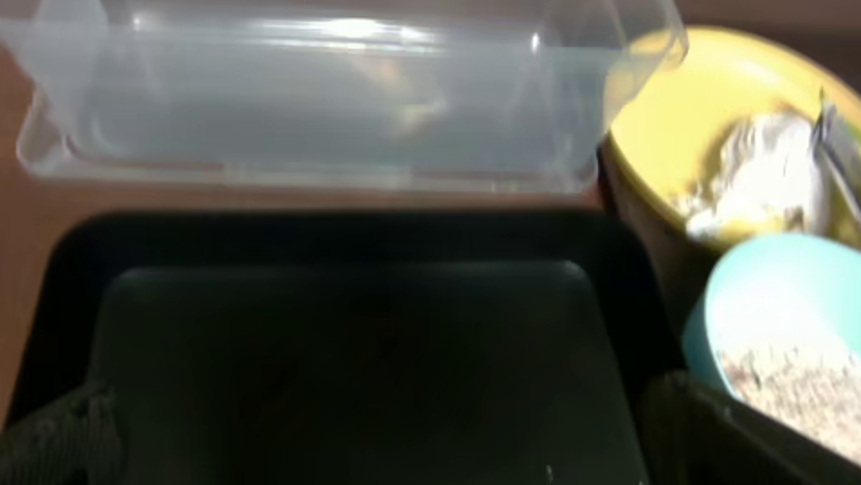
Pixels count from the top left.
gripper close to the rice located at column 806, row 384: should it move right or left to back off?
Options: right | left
left
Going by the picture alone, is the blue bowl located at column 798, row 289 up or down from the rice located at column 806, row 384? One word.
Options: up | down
up
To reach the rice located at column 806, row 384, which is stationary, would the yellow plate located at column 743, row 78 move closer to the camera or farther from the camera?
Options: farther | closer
closer
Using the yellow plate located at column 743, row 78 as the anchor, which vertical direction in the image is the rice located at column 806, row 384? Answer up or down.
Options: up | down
down
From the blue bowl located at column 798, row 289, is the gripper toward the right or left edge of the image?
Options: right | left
left
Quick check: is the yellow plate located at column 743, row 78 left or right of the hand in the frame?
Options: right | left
right
